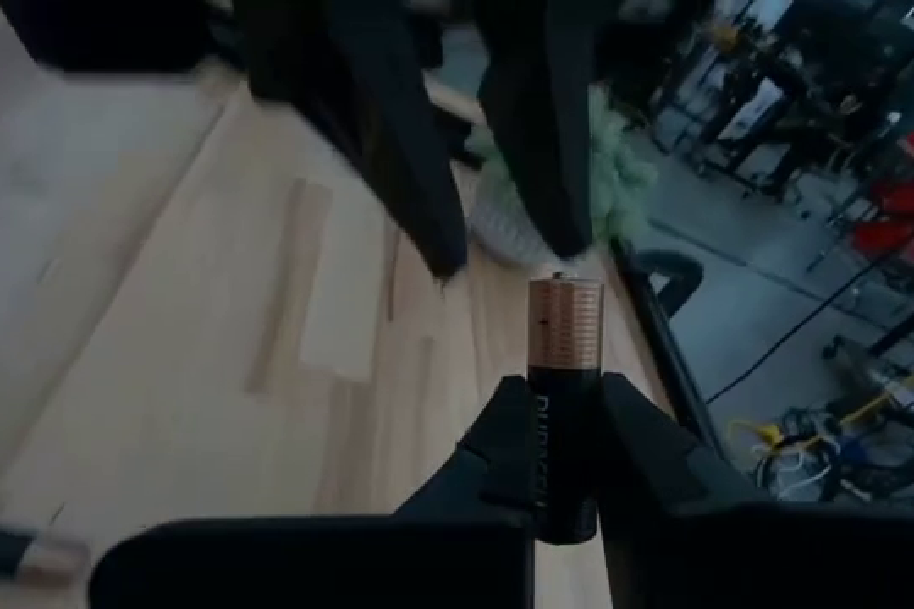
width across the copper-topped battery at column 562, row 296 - 1.3 centimetres.
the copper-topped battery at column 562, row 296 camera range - 10.0 centimetres.
